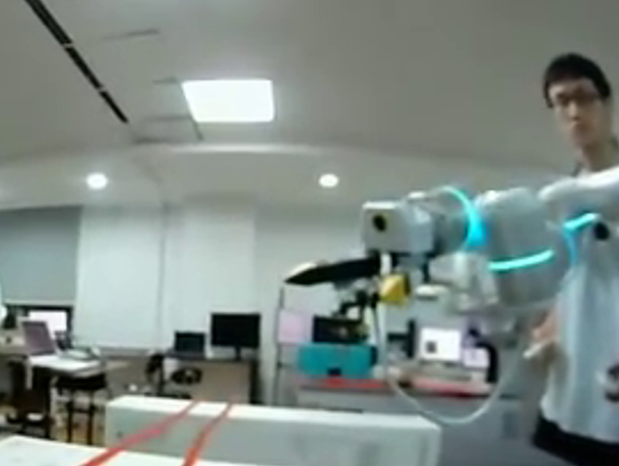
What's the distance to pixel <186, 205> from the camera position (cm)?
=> 525.4 cm
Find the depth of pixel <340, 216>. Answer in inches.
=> 216.1 in
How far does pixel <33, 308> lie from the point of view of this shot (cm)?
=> 472.7 cm
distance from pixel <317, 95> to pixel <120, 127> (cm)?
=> 161.3 cm
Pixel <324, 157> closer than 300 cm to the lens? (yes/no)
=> no
